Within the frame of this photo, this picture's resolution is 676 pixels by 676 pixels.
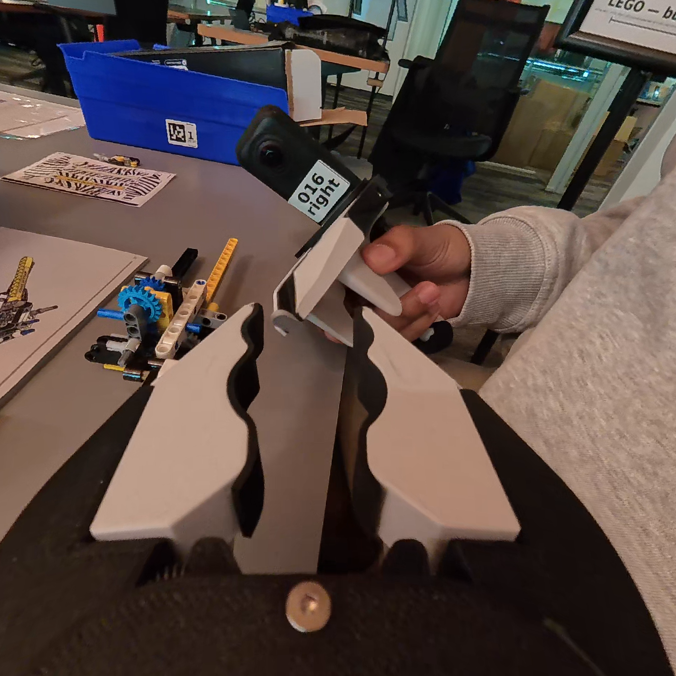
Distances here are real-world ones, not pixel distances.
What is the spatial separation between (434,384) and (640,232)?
158 millimetres

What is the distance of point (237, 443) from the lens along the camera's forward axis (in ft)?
0.251

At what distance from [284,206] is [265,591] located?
45.5 centimetres

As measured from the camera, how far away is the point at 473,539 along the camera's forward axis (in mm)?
63

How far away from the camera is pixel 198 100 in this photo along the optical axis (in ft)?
1.575

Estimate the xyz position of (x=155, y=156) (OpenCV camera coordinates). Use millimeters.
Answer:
(-250, -245, 509)

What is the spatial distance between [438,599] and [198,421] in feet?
0.183

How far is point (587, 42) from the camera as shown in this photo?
602mm

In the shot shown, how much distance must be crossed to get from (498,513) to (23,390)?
237mm

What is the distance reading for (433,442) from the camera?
8.0 centimetres

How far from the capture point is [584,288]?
0.709 ft

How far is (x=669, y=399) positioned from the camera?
0.486 feet

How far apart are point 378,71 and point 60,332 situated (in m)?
1.716

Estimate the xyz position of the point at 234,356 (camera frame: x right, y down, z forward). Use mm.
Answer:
(-29, 5, 102)

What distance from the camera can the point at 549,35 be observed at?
4468mm

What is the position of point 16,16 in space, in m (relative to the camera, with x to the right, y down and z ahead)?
(-1.712, -1.697, 1.958)

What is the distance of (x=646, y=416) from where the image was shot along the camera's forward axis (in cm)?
15.5

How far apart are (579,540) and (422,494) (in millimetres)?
25
